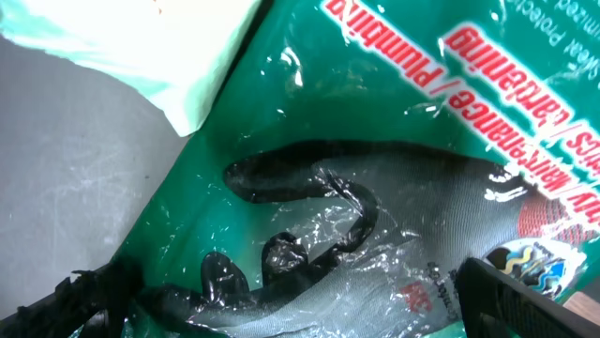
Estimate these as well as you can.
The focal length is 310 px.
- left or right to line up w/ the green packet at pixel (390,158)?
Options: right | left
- right
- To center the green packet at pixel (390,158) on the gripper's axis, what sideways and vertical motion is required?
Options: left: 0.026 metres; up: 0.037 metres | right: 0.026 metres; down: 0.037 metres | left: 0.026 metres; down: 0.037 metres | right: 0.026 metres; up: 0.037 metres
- right: 0.026 metres; up: 0.037 metres
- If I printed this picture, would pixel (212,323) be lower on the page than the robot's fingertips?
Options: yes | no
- yes
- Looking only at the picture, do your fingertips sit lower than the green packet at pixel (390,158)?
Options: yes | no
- yes
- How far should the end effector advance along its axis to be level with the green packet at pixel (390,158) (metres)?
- 0.009 metres.
